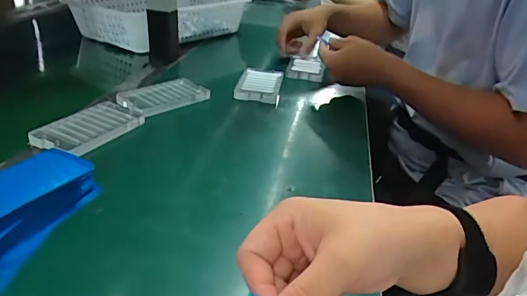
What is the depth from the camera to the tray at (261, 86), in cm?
71.0
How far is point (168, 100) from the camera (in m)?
0.620
